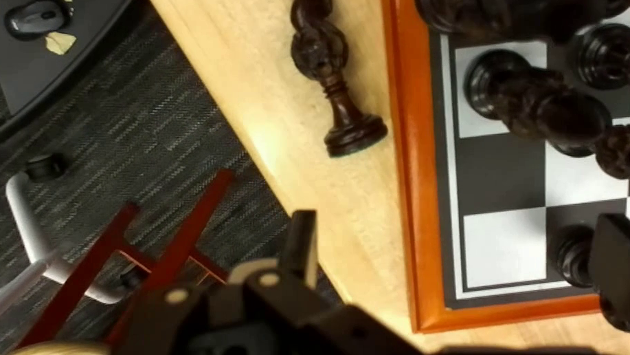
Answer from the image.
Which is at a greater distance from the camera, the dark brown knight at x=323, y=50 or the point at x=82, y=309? It would be the point at x=82, y=309.
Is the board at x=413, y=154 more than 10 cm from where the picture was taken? yes
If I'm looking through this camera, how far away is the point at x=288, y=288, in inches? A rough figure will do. It's about 4 in away.
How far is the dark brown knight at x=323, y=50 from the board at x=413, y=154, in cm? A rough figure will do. They're about 7 cm apart.
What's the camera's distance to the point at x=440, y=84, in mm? About 223 mm.
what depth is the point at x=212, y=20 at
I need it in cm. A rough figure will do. Close to 24 cm.
